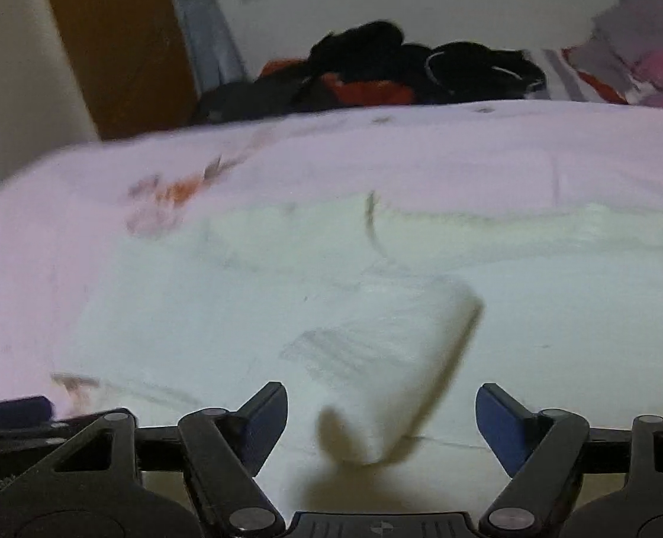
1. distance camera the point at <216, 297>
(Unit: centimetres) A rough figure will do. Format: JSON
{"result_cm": 27}
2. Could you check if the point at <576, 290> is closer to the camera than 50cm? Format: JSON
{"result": true}
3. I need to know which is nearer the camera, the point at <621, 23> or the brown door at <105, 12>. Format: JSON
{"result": "point at <621, 23>"}
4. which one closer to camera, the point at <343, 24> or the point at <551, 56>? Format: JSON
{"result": "point at <551, 56>"}
